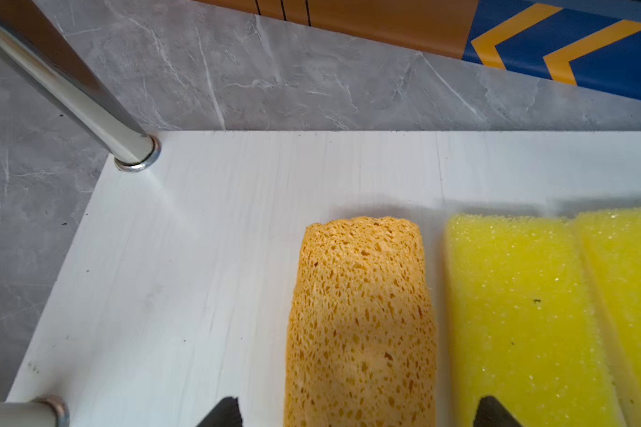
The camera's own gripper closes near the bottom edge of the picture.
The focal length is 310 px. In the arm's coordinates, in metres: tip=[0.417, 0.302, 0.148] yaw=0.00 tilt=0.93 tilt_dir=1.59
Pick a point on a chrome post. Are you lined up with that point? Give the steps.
Chrome post: at (0, 13)
Spot straight below the gripper: (361, 410)
Error right in the image ≈ -0.155 m
Error up in the image ≈ 0.144 m
Image right, in the arm's axes = (cos(yaw), sin(yaw)) = (cos(0.00), sin(0.00)) = (1.000, 0.000)
Image up, in the arm's axes = (-sin(yaw), cos(yaw)) = (0.000, 1.000)
Move = error right × image right + error up × image up = -0.155 × (1.000, 0.000) + 0.144 × (0.000, 1.000) = (-0.155, 0.144) m
Goal = tip + move = (0.417, 0.302) + (-0.155, 0.144) = (0.262, 0.446) m
Distance to move = √((-0.155)² + 0.144²) = 0.212 m
Lined up (within 0.02 m)? 0.212 ≥ 0.02, so no
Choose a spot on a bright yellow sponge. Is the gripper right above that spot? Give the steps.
Bright yellow sponge: at (526, 345)
Spot straight below the gripper: (361, 410)
Error right in the image ≈ 0.078 m
Error up in the image ≈ 0.025 m
Image right, in the arm's axes = (cos(yaw), sin(yaw)) = (cos(0.00), sin(0.00)) = (1.000, 0.000)
Image up, in the arm's axes = (-sin(yaw), cos(yaw)) = (0.000, 1.000)
Move = error right × image right + error up × image up = 0.078 × (1.000, 0.000) + 0.025 × (0.000, 1.000) = (0.078, 0.025) m
Goal = tip + move = (0.417, 0.302) + (0.078, 0.025) = (0.495, 0.327) m
Distance to move = √(0.078² + 0.025²) = 0.082 m
Lined up (within 0.02 m)? 0.082 ≥ 0.02, so no
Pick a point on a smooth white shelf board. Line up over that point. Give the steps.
Smooth white shelf board: at (161, 333)
Spot straight below the gripper: (361, 410)
Error right in the image ≈ -0.109 m
Error up in the image ≈ 0.035 m
Image right, in the arm's axes = (cos(yaw), sin(yaw)) = (cos(0.00), sin(0.00)) = (1.000, 0.000)
Image up, in the arm's axes = (-sin(yaw), cos(yaw)) = (0.000, 1.000)
Move = error right × image right + error up × image up = -0.109 × (1.000, 0.000) + 0.035 × (0.000, 1.000) = (-0.109, 0.035) m
Goal = tip + move = (0.417, 0.302) + (-0.109, 0.035) = (0.308, 0.337) m
Distance to move = √((-0.109)² + 0.035²) = 0.114 m
Already lined up (within 0.02 m)? 0.114 ≥ 0.02, so no
